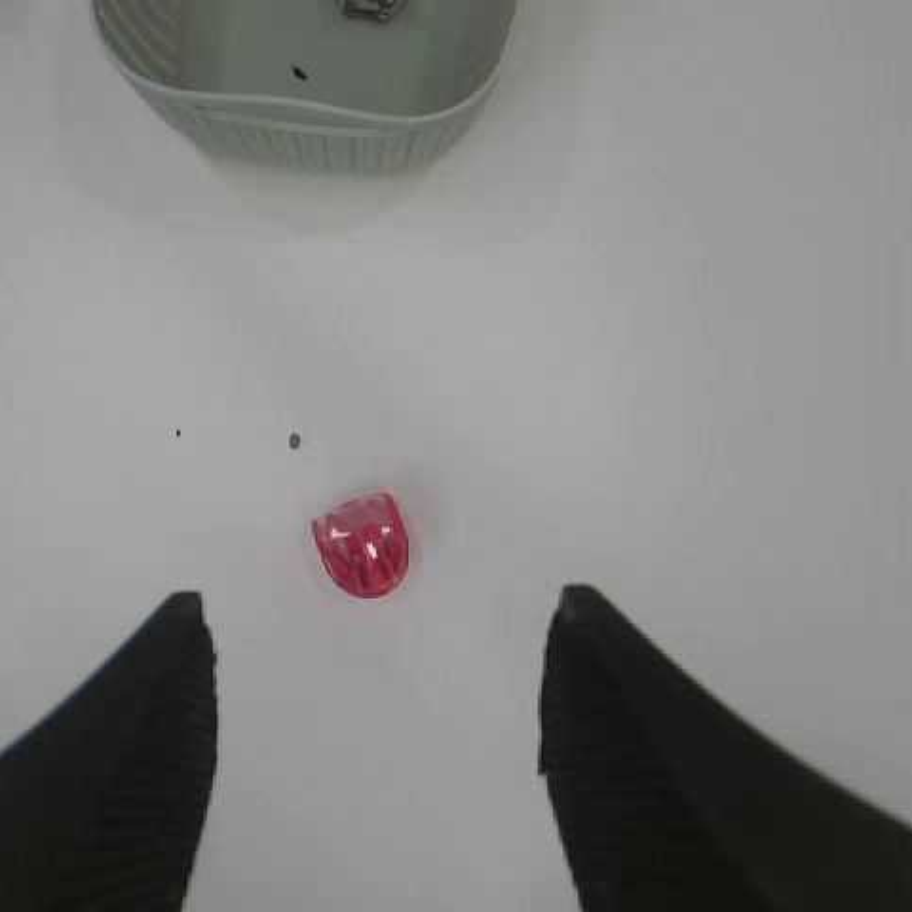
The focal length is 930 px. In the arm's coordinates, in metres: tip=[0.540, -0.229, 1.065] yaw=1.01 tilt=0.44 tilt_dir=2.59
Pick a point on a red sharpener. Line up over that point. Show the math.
Red sharpener: at (361, 544)
Spot straight below the gripper: (363, 489)
Error right in the picture ≈ -0.001 m
Error up in the picture ≈ -0.022 m
Picture right, in the arm's axes = (cos(yaw), sin(yaw)) = (cos(1.01), sin(1.01)) = (0.532, 0.847)
Picture up, in the arm's axes = (-sin(yaw), cos(yaw)) = (-0.847, 0.532)
Move = error right × picture right + error up × picture up = -0.001 × (0.532, 0.847) + (-0.022) × (-0.847, 0.532) = (0.018, -0.013) m
New position = tip + move = (0.540, -0.229) + (0.018, -0.013) = (0.558, -0.242) m
Length of the move = √(0.018² + (-0.013)²) = 0.022 m
Lined up to begin with (within 0.02 m)? 0.022 ≥ 0.02, so no
